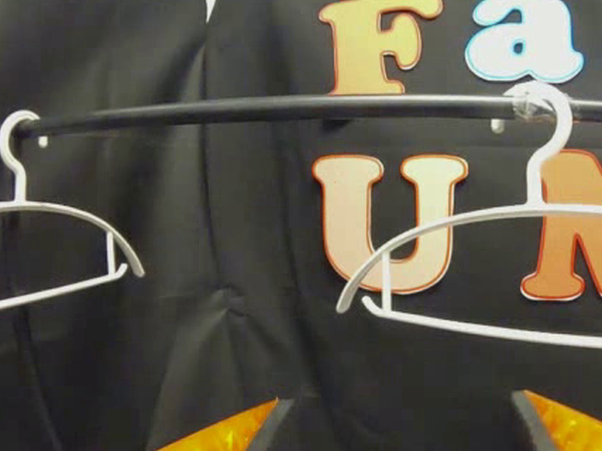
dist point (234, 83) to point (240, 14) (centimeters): 22.5
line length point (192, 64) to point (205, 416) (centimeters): 97.9
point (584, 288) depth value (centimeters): 65.8
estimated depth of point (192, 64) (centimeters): 107.9
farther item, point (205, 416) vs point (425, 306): point (205, 416)
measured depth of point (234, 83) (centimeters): 108.3
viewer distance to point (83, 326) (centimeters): 79.5
